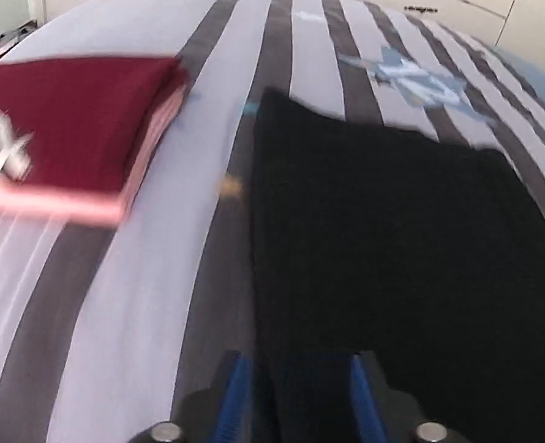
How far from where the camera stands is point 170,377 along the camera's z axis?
0.128m

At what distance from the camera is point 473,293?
0.566ft

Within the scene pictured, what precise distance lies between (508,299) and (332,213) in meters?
0.109

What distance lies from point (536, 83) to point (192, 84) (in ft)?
2.158

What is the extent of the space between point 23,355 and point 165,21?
0.429 m

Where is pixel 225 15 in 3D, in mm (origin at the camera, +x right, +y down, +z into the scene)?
(-67, -282, 458)

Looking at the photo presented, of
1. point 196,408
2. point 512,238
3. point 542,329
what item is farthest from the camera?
point 512,238

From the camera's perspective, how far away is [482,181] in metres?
0.250

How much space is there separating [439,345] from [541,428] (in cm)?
6.8

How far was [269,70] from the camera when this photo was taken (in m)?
0.329

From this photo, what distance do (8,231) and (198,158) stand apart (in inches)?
4.62

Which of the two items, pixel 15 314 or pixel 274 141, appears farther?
pixel 274 141

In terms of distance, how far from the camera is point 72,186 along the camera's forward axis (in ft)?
0.564

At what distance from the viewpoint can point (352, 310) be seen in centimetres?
15.6

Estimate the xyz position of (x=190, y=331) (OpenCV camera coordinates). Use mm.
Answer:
(-33, 43, 143)

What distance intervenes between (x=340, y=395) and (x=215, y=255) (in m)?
0.083

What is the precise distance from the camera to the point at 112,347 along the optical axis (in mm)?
132

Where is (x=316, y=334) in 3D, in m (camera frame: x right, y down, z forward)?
(0.018, 0.045, 0.145)

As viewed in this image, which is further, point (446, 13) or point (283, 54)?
point (446, 13)

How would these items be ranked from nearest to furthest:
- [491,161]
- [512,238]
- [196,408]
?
[196,408]
[512,238]
[491,161]

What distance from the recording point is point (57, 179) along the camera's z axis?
172 mm

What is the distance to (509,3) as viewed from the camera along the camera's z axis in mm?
1142
